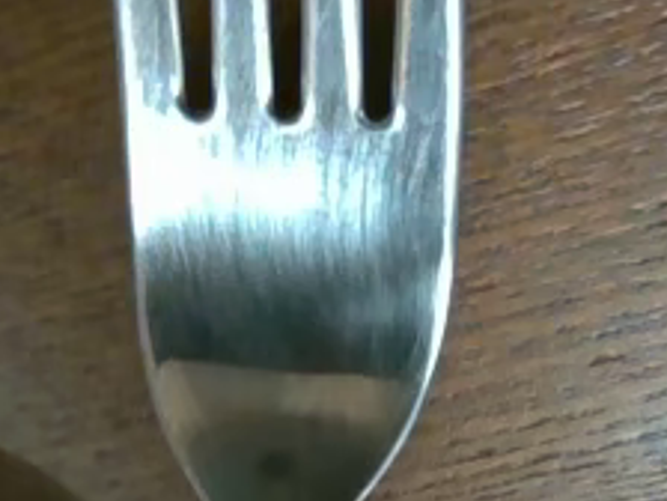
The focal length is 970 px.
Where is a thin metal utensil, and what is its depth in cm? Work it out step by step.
Pixel: (290, 213)
Edges: (144, 332), (442, 332)
Size in the image = 442 - 144 = 298 px
Physical size ~ 2.5 cm
Depth = focal length * physical size / size in the image = 970 * 2.5 / 298 = 8.1 cm
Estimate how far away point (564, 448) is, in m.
0.084
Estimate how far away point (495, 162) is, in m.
0.076
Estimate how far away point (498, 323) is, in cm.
8.1
